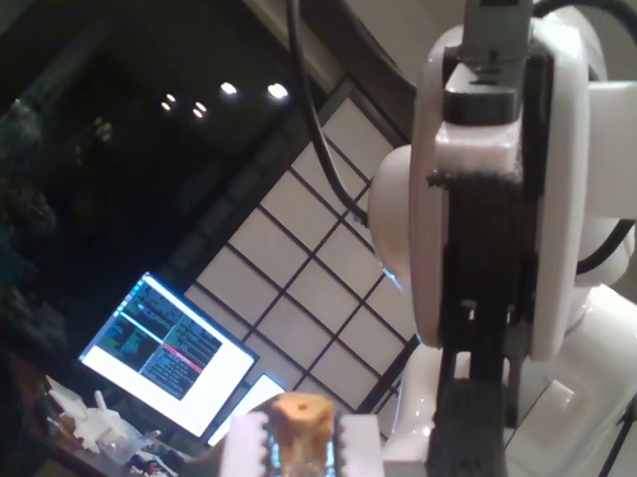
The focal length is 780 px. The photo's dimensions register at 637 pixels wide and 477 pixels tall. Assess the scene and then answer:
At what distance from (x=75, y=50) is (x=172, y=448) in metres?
1.289

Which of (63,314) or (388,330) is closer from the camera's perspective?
(63,314)

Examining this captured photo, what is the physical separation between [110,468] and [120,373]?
318mm

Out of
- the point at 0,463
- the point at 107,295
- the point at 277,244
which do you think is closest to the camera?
the point at 0,463

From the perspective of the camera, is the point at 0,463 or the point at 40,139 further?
the point at 40,139

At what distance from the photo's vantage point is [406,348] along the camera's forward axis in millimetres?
2895

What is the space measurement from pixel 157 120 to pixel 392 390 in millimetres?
1282

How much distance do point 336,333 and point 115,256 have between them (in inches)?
31.73

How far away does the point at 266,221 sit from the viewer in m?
2.666

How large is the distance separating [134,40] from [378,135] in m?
0.918

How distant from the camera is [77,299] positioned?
2.505 metres

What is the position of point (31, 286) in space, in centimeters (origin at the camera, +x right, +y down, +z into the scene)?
(-89.5, 15.0, 244.1)

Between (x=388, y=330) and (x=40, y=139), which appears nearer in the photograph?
(x=40, y=139)

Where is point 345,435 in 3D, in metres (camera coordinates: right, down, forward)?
(0.004, 0.032, 0.124)

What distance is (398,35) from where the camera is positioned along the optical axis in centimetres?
268.4

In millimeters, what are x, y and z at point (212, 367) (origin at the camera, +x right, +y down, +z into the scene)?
(-312, 382, 2288)

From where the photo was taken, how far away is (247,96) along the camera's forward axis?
2767 mm

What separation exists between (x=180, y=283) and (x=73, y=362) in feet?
1.807

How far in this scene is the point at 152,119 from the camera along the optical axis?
2.641m

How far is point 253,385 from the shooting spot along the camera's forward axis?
2.461 m

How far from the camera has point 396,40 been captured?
2.683 m

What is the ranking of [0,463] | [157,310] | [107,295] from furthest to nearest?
[107,295] > [157,310] > [0,463]

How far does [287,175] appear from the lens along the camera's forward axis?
8.834 feet
